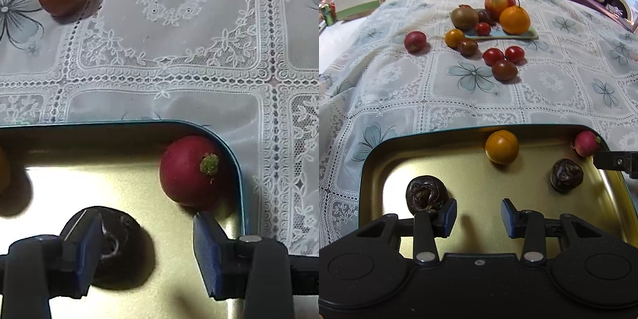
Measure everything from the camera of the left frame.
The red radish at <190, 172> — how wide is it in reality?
0.036 m
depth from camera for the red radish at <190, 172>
0.204 m
